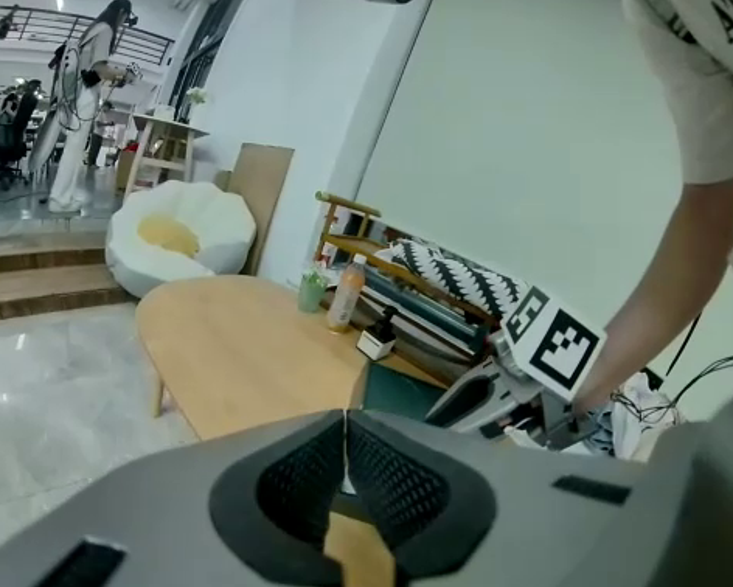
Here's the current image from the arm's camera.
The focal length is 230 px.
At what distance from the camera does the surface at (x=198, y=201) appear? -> ~1.24 m
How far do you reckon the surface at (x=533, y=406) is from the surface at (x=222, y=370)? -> ~0.45 m
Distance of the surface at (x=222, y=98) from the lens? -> ~1.57 m
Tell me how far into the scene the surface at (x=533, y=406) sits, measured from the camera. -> ~0.19 m
